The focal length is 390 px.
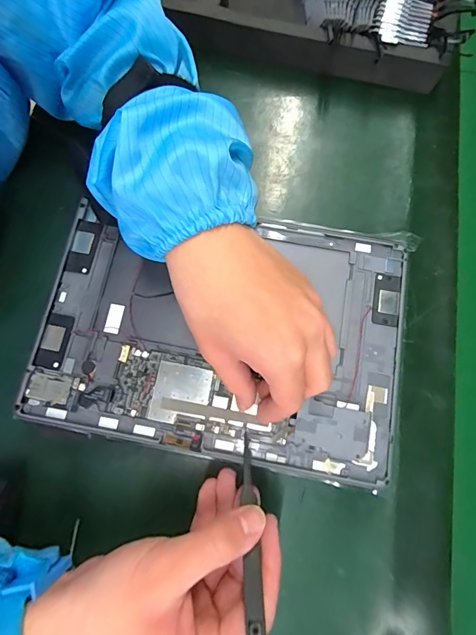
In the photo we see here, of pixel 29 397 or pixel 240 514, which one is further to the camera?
pixel 29 397

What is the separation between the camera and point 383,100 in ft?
1.049

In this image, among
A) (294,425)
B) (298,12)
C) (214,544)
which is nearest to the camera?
(214,544)

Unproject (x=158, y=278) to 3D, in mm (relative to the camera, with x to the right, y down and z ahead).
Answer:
(-59, -34, 298)

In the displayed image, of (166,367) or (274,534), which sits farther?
(166,367)

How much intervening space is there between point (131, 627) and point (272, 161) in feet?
1.005

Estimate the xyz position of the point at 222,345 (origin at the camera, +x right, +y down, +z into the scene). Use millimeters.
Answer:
(-7, 11, 218)

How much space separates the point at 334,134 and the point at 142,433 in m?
0.286

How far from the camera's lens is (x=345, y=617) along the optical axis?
0.985 feet

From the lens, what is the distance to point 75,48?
226 mm

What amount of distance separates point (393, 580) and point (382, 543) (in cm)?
2.2

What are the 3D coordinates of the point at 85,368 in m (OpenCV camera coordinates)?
(-0.106, 0.030, 0.295)

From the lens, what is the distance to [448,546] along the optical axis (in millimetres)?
294

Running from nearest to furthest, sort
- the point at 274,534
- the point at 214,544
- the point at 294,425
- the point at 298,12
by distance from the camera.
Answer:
the point at 214,544 < the point at 274,534 < the point at 294,425 < the point at 298,12

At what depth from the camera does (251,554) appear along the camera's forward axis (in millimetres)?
242

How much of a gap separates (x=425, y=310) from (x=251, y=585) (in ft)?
0.695

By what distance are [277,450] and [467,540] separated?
14.6 centimetres

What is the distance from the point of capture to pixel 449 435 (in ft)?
0.987

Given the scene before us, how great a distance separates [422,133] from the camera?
31.3 centimetres

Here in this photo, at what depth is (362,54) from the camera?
285 millimetres

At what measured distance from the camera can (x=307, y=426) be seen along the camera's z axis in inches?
10.89

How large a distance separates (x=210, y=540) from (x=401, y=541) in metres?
0.148

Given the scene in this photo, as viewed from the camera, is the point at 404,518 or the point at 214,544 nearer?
the point at 214,544
